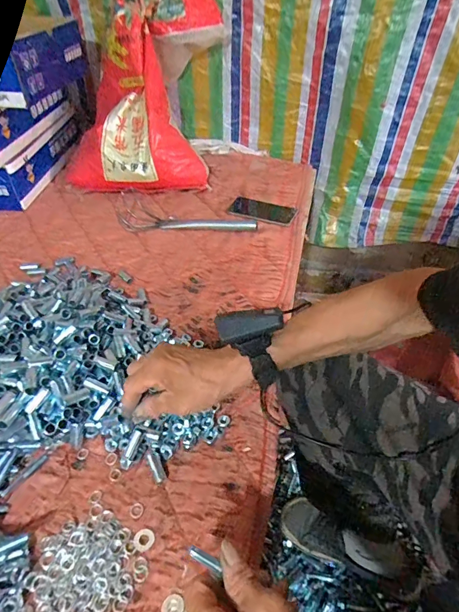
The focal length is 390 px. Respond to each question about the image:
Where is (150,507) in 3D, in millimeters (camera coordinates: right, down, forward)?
(-88, 222, 434)

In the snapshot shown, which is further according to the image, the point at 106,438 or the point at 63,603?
the point at 106,438

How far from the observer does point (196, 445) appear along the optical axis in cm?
48.7

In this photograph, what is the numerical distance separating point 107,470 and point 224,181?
0.73 meters

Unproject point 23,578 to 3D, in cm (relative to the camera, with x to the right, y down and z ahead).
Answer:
(-19.6, 25.9, 37.7)

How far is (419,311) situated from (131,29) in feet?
2.46

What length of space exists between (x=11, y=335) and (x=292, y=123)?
82.6 cm

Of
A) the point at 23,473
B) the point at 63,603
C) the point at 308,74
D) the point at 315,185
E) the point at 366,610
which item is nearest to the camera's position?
the point at 63,603

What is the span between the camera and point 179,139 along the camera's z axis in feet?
2.84

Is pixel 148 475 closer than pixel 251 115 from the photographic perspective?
Yes

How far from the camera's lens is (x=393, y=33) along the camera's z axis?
2.499ft

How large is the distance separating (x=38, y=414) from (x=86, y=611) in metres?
0.21

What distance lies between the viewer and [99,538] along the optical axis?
0.41 m

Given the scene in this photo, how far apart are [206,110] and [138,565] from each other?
978mm

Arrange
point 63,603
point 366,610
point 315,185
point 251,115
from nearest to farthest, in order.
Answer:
1. point 63,603
2. point 366,610
3. point 251,115
4. point 315,185

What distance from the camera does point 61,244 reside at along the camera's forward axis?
0.78 meters

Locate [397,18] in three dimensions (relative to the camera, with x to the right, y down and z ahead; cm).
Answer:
(32.8, -55.9, 73.3)

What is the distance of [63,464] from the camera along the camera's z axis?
463mm

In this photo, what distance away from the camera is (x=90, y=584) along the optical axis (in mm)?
377

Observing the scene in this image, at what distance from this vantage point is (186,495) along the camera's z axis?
1.459 feet

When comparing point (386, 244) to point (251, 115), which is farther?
point (386, 244)

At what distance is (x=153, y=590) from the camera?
38.0 centimetres

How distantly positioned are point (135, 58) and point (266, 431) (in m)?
0.76
